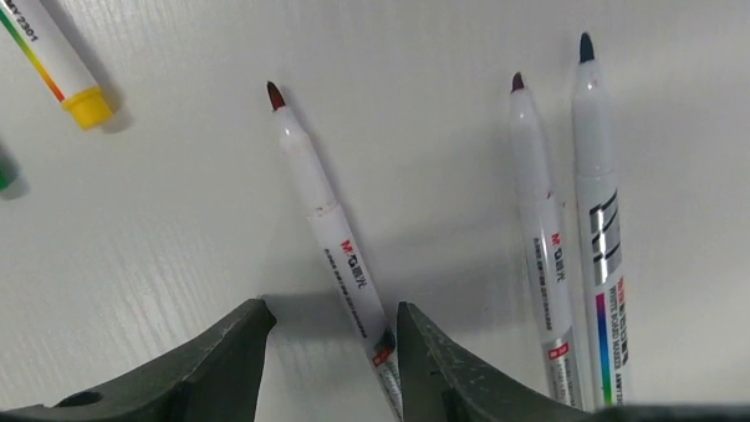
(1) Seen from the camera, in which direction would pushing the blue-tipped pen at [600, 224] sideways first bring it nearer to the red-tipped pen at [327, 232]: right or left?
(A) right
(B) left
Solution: (B) left
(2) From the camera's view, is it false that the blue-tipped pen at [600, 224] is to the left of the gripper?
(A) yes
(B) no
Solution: (A) yes
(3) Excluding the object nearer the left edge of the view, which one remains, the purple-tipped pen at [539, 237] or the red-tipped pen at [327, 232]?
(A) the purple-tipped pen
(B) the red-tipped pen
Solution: (A) the purple-tipped pen
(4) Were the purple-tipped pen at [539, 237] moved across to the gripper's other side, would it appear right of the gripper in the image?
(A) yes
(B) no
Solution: (B) no
